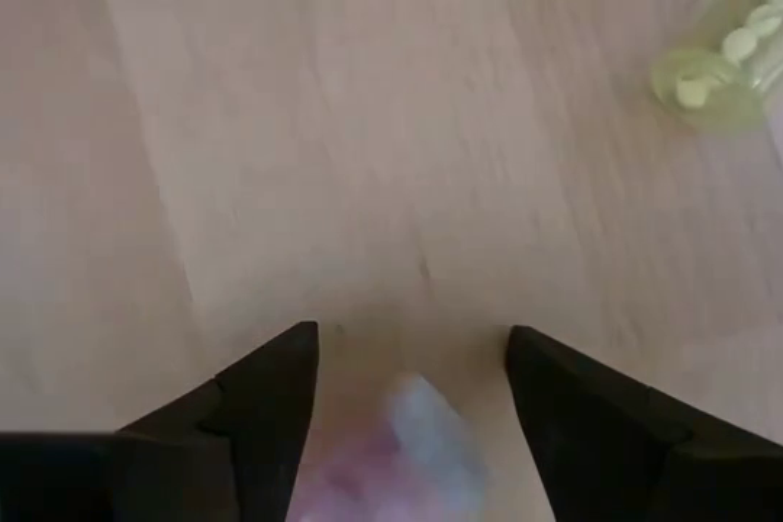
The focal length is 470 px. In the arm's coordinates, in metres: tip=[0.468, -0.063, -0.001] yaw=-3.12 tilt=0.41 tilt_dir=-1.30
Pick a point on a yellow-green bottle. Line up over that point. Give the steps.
Yellow-green bottle: pixel (747, 48)
Where the gripper would land: (416, 347)
Gap right in the picture ≈ 0.071 m
Gap up in the picture ≈ 0.063 m
Picture right, in the arm's axes = (cos(yaw), sin(yaw)) = (cos(-3.12), sin(-3.12)) = (-1.000, -0.022)
Picture up, in the arm's axes = (-sin(yaw), cos(yaw)) = (0.022, -1.000)
Move = gap right × picture right + gap up × picture up = 0.071 × (-1.000, -0.022) + 0.063 × (0.022, -1.000) = (-0.070, -0.065) m
Target = tip + move = (0.468, -0.063) + (-0.070, -0.065) = (0.398, -0.128) m
Length of the move = √((-0.070)² + (-0.065)²) = 0.096 m
Lined up before moving (within 0.02 m)? 0.096 ≥ 0.02, so no
